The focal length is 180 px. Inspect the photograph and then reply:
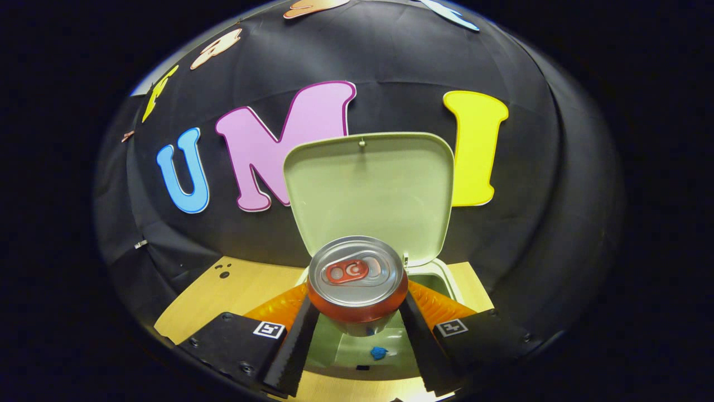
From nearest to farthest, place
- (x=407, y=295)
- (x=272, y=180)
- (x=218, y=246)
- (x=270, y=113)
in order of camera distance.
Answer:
(x=407, y=295), (x=270, y=113), (x=272, y=180), (x=218, y=246)

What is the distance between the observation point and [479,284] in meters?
0.424

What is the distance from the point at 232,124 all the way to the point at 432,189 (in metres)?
0.442

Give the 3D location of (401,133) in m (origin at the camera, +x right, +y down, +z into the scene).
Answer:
(0.042, -0.079, 0.155)

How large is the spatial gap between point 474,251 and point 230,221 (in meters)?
0.793

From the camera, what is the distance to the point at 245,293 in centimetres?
49.5

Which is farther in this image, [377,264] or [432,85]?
[432,85]

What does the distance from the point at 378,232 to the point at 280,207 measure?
0.304 meters

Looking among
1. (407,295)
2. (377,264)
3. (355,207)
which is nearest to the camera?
(377,264)

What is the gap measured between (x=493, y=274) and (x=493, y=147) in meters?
0.558

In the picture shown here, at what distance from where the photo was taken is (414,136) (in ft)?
0.513

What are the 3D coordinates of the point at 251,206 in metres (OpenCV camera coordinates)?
(-0.285, 0.000, 0.426)

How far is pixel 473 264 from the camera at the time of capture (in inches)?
19.78

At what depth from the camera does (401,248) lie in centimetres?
22.2

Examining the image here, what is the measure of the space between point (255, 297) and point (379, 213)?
586mm

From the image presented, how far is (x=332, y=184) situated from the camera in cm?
19.5

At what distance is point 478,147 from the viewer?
30.3 cm

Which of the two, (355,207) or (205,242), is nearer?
(355,207)

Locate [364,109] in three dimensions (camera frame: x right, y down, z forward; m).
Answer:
(0.014, -0.209, 0.293)

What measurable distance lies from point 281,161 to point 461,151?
1.257 feet

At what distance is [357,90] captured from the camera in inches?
10.73

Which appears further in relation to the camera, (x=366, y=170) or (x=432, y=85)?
(x=432, y=85)

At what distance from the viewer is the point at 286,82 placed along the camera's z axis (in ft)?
0.864
